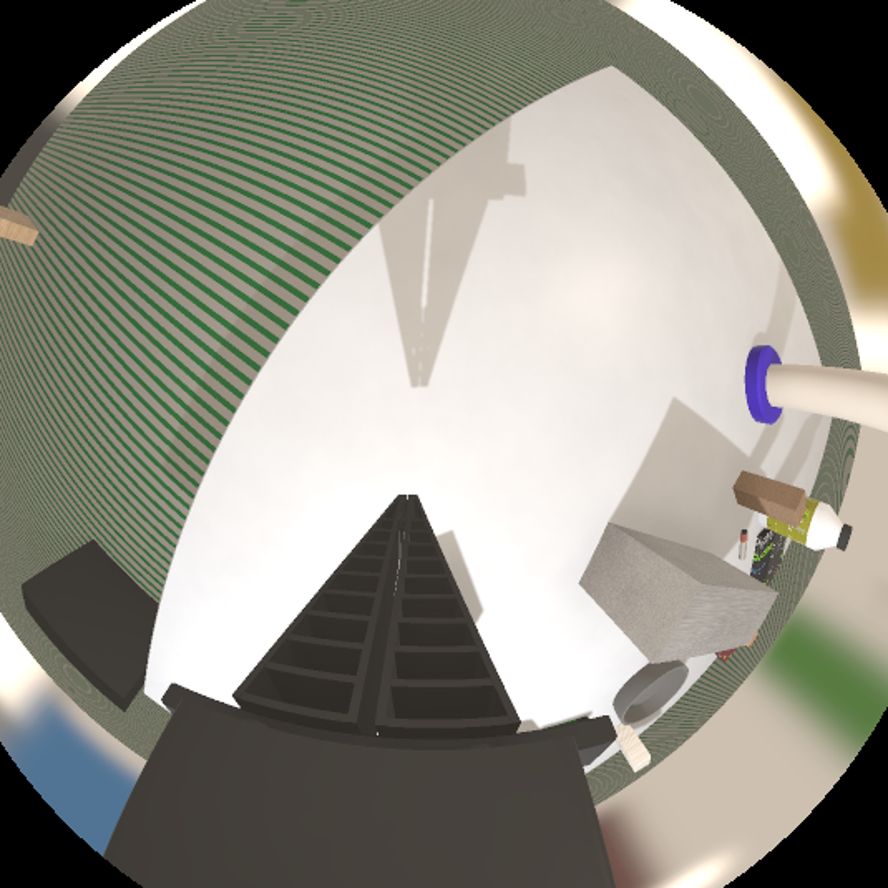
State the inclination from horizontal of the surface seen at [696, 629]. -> 0 degrees
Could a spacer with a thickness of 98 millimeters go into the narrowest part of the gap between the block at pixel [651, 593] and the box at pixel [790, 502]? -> no
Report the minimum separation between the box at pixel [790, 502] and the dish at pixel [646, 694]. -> 207 millimeters
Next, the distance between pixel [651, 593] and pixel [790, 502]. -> 206 millimeters
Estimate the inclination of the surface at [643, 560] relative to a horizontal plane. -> 90 degrees
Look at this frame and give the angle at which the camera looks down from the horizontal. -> 79 degrees
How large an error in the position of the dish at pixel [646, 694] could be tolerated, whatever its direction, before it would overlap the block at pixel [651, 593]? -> 91 millimeters
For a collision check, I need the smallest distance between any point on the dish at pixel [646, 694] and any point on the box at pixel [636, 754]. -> 39 millimeters
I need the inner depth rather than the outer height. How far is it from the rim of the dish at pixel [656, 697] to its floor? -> 26 millimeters
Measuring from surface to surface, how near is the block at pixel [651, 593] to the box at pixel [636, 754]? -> 241 millimeters
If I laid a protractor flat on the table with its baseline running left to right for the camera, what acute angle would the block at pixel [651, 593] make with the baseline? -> 19 degrees
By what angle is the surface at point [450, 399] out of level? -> 0 degrees
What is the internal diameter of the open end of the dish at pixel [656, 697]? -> 104 millimeters
